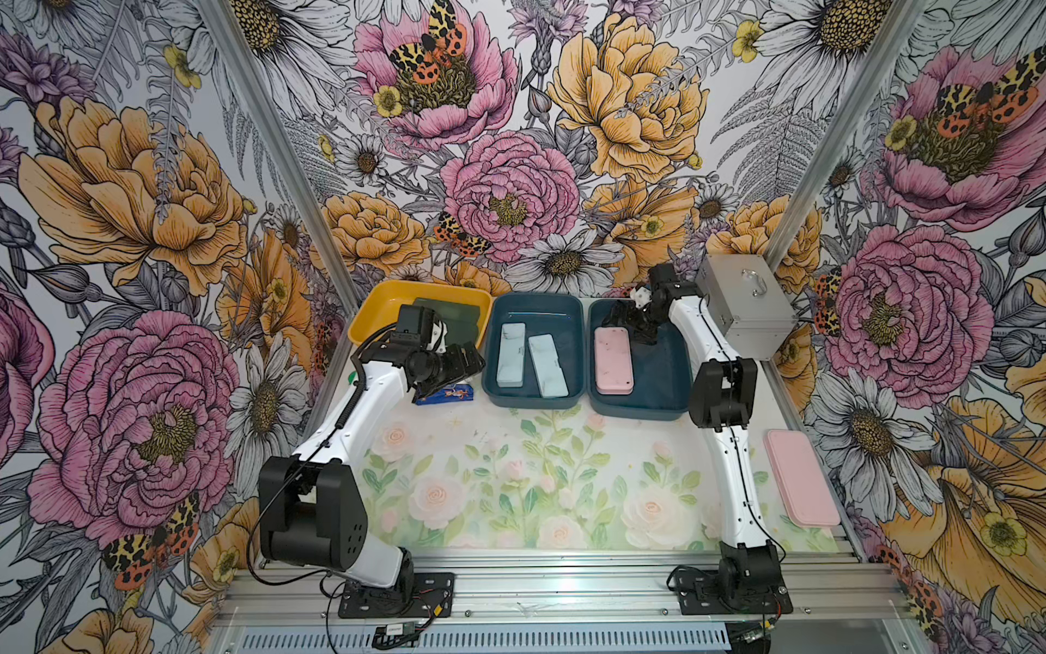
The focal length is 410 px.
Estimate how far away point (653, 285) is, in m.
0.956
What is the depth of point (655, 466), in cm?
91.1
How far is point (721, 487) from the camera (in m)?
0.710
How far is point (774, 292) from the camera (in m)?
1.047
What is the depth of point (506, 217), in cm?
106.0
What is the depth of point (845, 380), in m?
0.897
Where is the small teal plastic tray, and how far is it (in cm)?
(505, 307), 113.4 cm
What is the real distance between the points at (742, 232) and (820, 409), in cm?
48.2
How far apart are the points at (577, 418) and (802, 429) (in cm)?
56.2
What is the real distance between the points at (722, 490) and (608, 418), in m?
0.316
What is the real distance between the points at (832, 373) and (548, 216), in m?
0.756
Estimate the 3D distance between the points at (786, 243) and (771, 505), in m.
0.665
